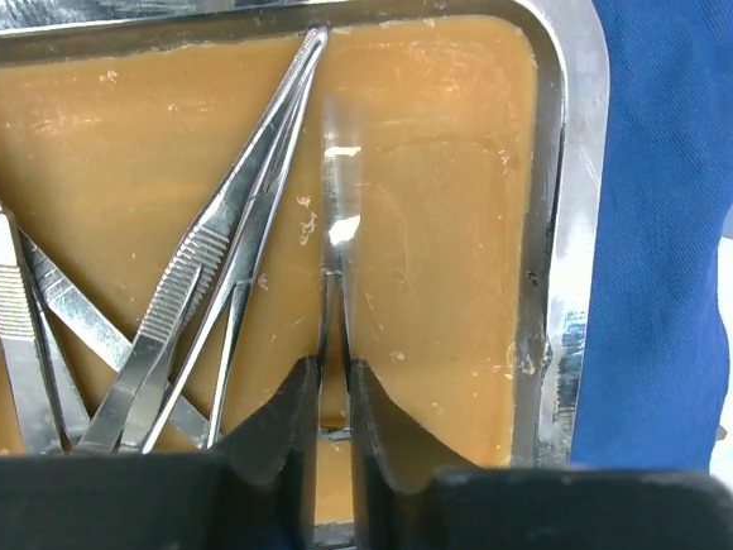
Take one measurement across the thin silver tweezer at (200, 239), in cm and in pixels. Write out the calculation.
Real size ≈ 1.1 cm
Edge pixels: (186, 232), (227, 252)
Apparent size = sqrt((227 - 186)^2 + (252 - 232)^2) = 46 px
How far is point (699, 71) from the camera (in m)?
0.130
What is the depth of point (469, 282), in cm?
14.6
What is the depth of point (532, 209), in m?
0.137
